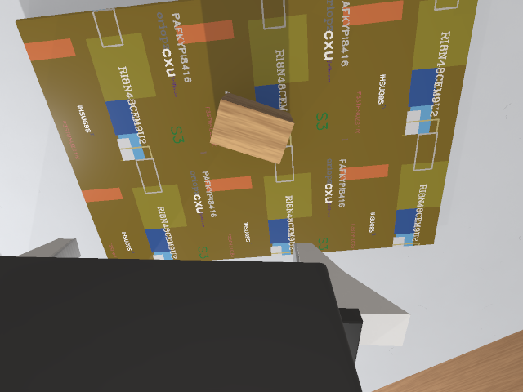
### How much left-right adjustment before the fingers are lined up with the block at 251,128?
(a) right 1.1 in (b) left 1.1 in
a

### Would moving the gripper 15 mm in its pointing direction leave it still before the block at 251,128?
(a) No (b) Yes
b

